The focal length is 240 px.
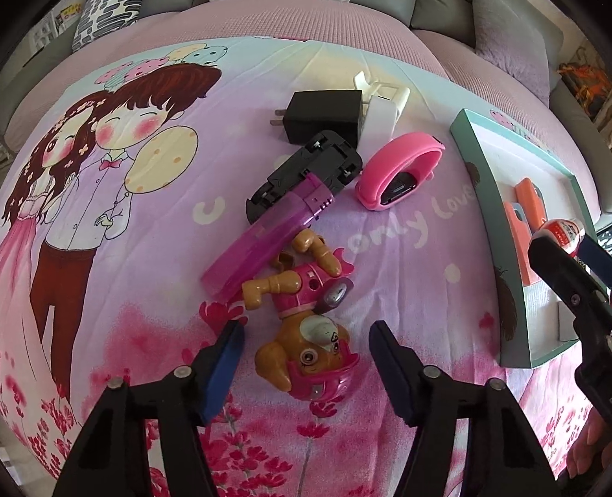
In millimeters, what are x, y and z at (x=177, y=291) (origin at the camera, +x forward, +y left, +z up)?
(119, 71, -23)

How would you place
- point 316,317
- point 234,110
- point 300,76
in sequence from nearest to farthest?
point 316,317
point 234,110
point 300,76

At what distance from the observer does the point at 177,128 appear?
0.16m

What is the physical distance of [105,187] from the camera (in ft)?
0.45

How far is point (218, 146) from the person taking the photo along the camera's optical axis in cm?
15.6

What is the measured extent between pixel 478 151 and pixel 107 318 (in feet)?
0.97

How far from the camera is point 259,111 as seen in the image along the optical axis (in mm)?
170

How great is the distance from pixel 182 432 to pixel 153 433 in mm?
84

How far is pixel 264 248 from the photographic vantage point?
0.374 feet

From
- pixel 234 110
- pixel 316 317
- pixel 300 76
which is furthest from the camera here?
pixel 300 76

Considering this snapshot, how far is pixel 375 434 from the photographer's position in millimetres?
99

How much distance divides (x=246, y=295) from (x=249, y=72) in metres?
0.22

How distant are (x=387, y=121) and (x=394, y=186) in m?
0.04

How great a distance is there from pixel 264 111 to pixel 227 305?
15.0cm

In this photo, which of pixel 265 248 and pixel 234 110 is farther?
pixel 234 110

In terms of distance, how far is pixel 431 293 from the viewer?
0.13 meters

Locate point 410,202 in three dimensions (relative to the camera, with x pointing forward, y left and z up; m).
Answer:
(0.156, -0.073, 0.033)

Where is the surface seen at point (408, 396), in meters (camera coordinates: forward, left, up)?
(0.063, -0.034, -0.048)

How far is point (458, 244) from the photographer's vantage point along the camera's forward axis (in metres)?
0.15

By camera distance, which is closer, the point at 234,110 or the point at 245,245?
the point at 245,245

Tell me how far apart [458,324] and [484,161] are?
12.9 centimetres

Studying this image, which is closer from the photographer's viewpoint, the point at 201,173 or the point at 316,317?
the point at 316,317

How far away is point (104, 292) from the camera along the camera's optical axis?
0.11 m
